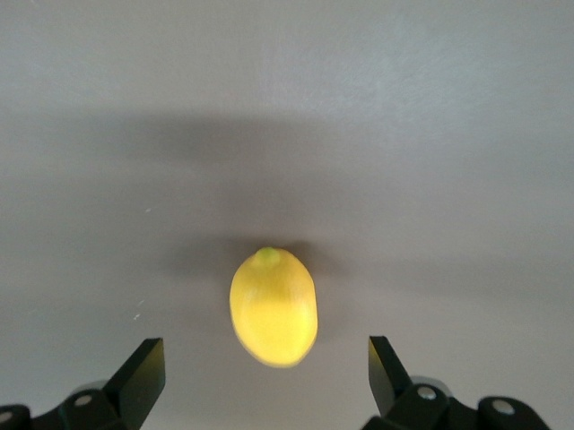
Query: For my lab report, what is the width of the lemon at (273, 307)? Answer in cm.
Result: 6.1
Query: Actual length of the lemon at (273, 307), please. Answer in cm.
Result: 8.7
